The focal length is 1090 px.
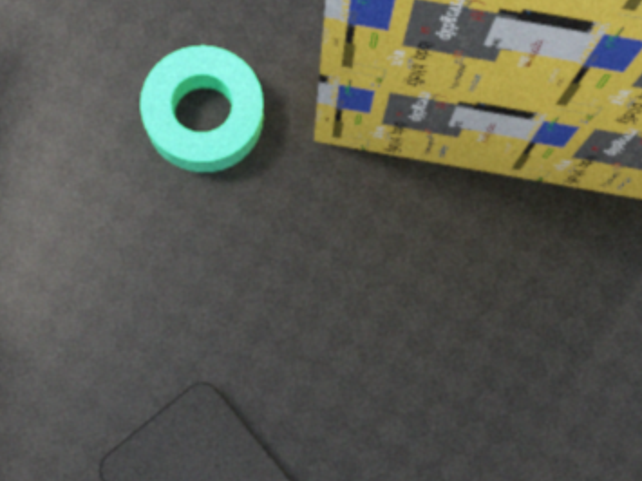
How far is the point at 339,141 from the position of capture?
1.886 feet

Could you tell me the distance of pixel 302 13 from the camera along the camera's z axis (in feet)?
1.96

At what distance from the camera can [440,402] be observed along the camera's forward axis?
55.1 cm

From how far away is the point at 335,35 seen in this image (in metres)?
0.45

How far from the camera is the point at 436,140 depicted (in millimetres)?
547

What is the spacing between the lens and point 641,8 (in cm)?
38.3

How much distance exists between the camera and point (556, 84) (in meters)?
0.46

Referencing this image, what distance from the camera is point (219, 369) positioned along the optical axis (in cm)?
55.2

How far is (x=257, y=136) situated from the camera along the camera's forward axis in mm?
577
